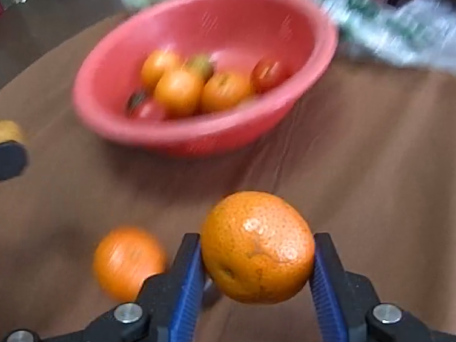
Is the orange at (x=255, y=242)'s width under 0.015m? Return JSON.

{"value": false}

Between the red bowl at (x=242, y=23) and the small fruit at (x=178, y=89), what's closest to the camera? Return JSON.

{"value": "small fruit"}

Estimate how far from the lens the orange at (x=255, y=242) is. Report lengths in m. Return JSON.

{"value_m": 0.102}

